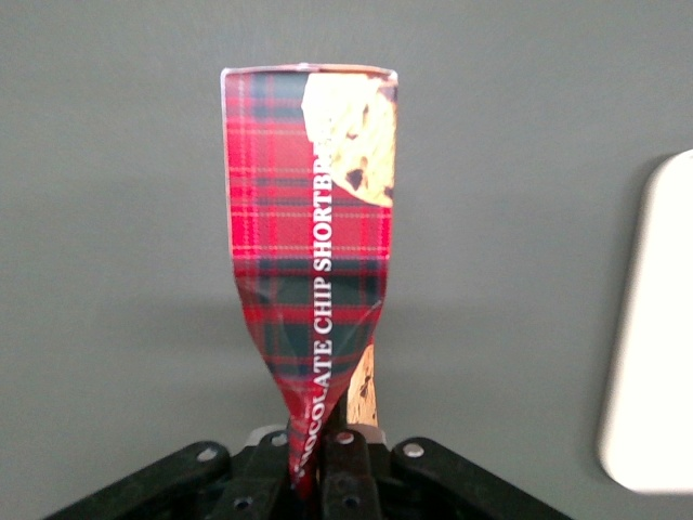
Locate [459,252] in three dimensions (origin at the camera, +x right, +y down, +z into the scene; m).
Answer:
(0.073, -0.008, 0.279)

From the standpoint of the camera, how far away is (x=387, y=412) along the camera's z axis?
0.962ft

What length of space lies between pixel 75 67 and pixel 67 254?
11.0 cm

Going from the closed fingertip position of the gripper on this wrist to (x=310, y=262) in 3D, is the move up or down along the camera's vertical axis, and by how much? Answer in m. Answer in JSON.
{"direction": "up", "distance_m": 0.053}

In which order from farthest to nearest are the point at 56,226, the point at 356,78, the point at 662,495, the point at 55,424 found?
the point at 662,495 > the point at 55,424 > the point at 56,226 > the point at 356,78

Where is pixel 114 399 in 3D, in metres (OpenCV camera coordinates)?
(-0.156, 0.089, 0.277)

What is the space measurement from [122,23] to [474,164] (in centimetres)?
22.6

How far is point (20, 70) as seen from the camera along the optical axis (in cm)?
24.0

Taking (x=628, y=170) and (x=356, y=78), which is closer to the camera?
(x=356, y=78)

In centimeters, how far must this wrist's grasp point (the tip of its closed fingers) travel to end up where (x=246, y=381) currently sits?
13.4

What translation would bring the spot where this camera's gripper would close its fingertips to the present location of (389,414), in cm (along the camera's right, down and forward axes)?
(4.0, 5.2, 13.0)

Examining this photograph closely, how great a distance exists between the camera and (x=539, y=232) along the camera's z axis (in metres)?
0.28

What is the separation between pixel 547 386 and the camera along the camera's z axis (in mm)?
301

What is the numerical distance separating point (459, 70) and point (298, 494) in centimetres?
24.9

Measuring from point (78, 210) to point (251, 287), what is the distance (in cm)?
21.8

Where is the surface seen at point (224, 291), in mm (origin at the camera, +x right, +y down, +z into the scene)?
(-81, 17, 271)

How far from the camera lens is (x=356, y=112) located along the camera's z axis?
0.290ft

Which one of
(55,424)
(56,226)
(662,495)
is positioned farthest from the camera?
(662,495)

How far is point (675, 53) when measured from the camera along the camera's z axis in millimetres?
268

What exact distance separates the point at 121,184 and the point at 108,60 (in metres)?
0.07

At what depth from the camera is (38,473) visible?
0.923 ft

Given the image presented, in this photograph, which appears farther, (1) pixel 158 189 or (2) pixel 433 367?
(2) pixel 433 367

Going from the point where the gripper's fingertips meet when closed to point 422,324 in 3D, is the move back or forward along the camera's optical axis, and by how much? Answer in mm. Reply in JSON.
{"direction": "forward", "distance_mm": 122}

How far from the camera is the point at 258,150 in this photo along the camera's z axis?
0.09 metres

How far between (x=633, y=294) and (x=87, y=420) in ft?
1.26

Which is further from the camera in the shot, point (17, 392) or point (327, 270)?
point (17, 392)

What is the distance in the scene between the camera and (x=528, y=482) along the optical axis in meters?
0.31
